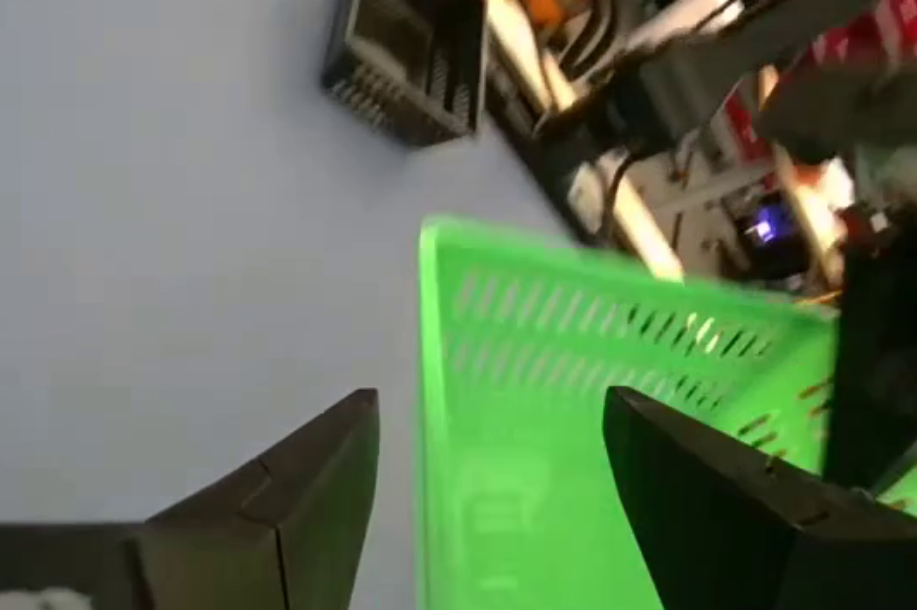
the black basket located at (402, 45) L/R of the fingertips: left
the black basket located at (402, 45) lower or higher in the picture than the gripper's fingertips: higher
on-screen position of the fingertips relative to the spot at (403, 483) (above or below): above
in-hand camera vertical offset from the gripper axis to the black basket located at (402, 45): 10.1 cm up
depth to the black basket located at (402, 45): 42.9 cm
